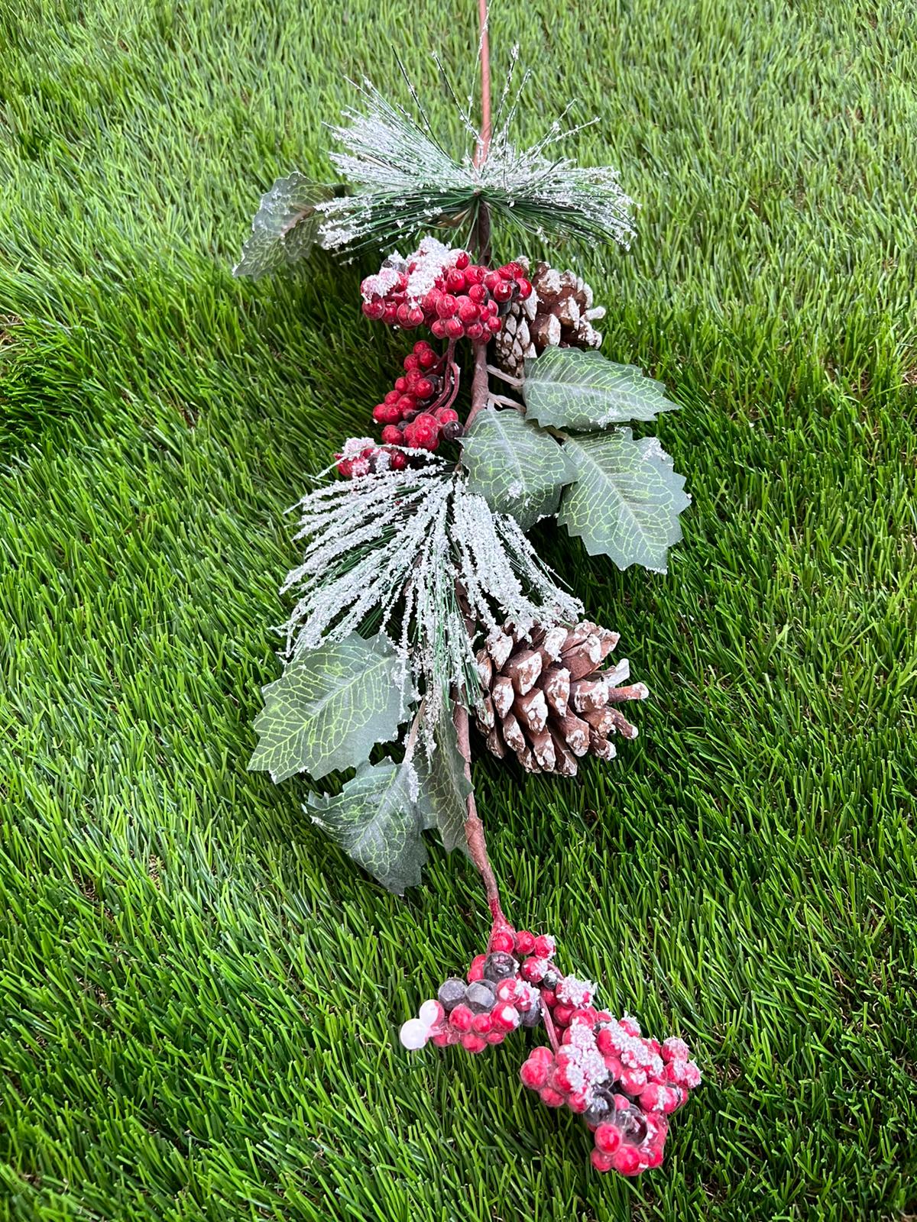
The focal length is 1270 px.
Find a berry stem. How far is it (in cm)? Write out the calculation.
Position in the image: (474, 820)
Endpoints: (455, 703), (492, 932)
Apparent size = sqrt((492 - 455)**2 + (932 - 703)**2) = 232 px
True size ~ 8.0 cm
Distance = focal length * true size / apparent size = 1270 * 8.0 / 232 = 43.8 cm
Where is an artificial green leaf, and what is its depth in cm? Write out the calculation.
Position in the image: (588, 391)
Endpoints: (523, 383), (676, 403)
Apparent size = sqrt((676 - 523)**2 + (403 - 383)**2) = 154 px
True size ~ 5.7 cm
Distance = focal length * true size / apparent size = 1270 * 5.7 / 154 = 47.0 cm
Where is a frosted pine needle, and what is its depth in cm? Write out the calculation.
Position in the image: (458, 186)
Endpoints: (336, 166), (633, 203)
Apparent size = sqrt((633 - 336)**2 + (203 - 166)**2) = 299 px
True size ~ 11.7 cm
Distance = focal length * true size / apparent size = 1270 * 11.7 / 299 = 49.7 cm
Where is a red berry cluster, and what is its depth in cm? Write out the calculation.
Position in the image: (572, 1060)
Endpoints: (450, 979), (668, 1121)
Apparent size = sqrt((668 - 450)**2 + (1121 - 979)**2) = 260 px
True size ~ 7.8 cm
Distance = focal length * true size / apparent size = 1270 * 7.8 / 260 = 38.1 cm
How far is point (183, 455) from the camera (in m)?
0.523
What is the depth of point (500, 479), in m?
0.446
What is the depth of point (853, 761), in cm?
45.9
